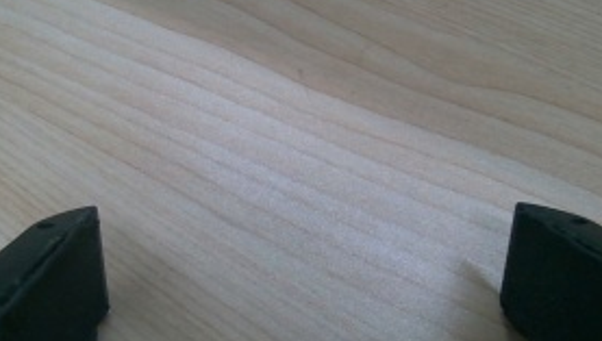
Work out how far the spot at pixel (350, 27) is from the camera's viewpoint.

144mm

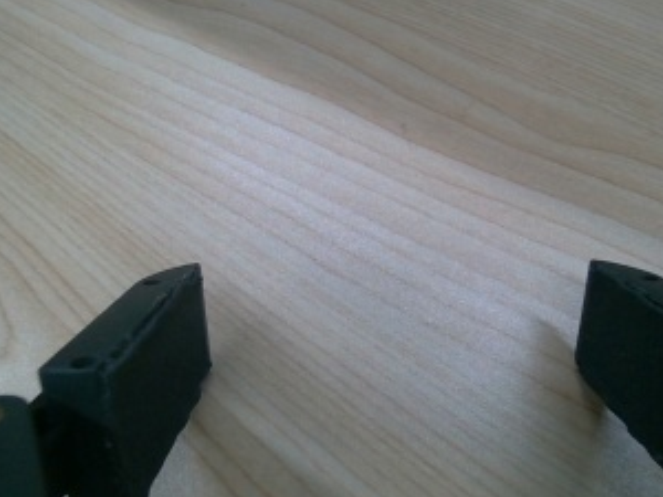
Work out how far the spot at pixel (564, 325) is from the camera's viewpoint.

105mm

